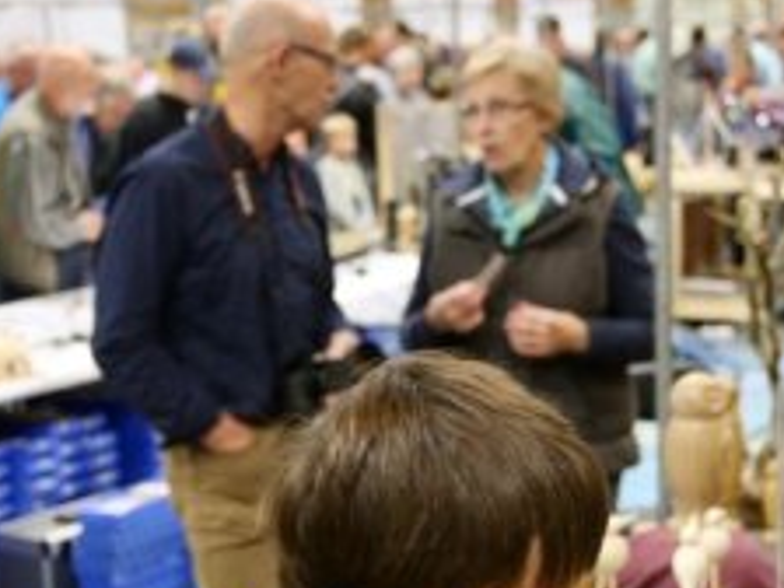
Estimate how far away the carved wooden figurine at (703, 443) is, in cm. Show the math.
Endpoints: (699, 371), (699, 513)
Real size ≈ 29.5 cm
Apparent size = 513 - 371 = 142 px
Focal length ≈ 1790 px
Depth = focal length × real size / apparent size = 1790 × 29.5 / 142 = 371.9 cm
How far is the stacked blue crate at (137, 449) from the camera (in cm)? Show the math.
Endpoints: (116, 403), (133, 484)
Real size ≈ 29.3 cm
Apparent size = √((133 - 116)² + (484 - 403)²) = 83 px
Depth = focal length × real size / apparent size = 1790 × 29.3 / 83 = 631.9 cm
